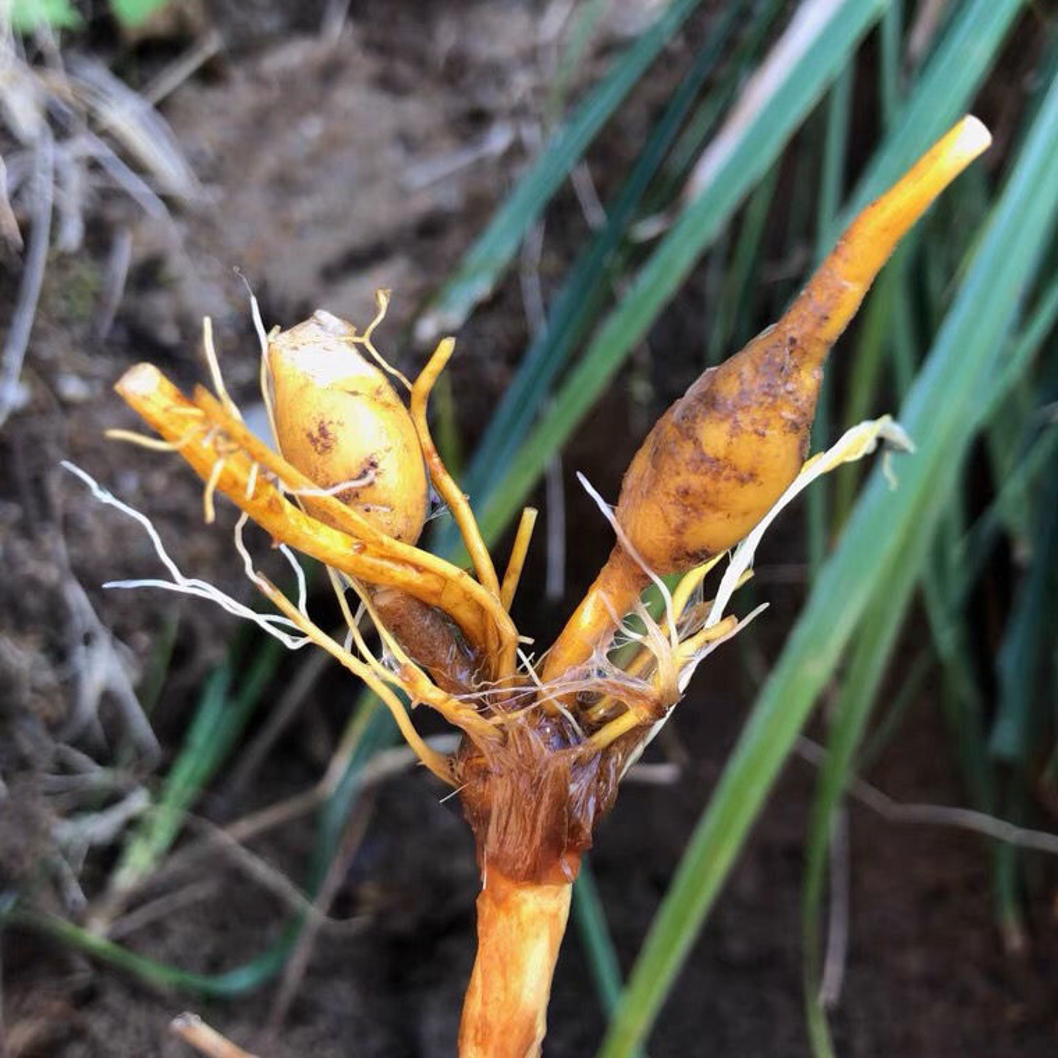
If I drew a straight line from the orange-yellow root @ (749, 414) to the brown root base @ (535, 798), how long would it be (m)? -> 0.049 metres
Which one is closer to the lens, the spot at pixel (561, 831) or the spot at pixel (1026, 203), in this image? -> the spot at pixel (561, 831)
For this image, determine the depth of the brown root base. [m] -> 0.173 metres
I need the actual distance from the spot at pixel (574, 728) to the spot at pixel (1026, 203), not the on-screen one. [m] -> 0.095 metres
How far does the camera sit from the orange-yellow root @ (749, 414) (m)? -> 0.154 metres
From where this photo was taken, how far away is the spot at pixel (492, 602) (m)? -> 0.174 metres
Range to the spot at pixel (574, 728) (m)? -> 0.176 metres
